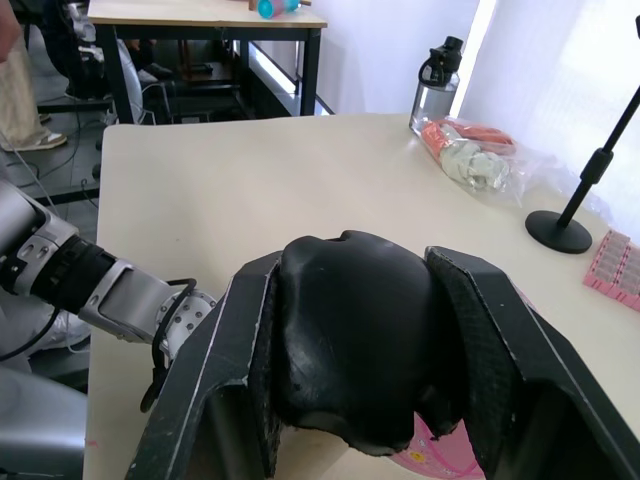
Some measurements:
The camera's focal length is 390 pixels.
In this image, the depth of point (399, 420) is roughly 0.063 m.
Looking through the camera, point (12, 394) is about 0.441 m away.
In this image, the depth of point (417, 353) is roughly 0.068 m.
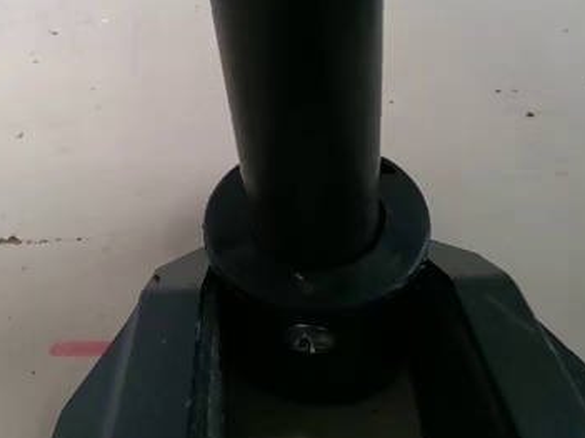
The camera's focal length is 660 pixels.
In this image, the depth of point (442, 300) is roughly 0.077 m.
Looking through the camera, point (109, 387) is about 0.065 m away.
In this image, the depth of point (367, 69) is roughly 0.064 m.
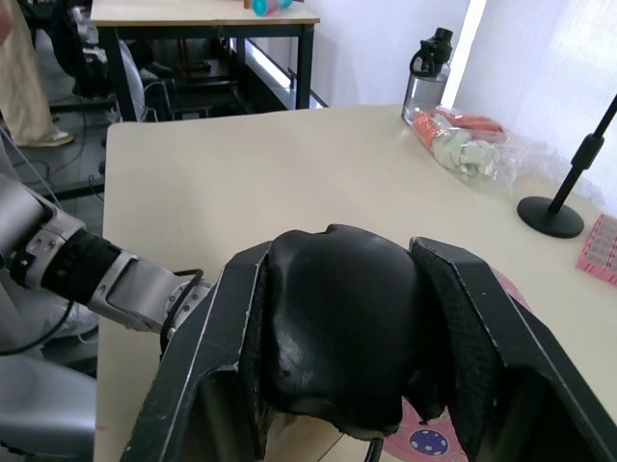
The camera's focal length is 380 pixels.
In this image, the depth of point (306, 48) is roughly 1.562 m.
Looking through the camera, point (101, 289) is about 0.322 m away.
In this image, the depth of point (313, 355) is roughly 0.066 m.
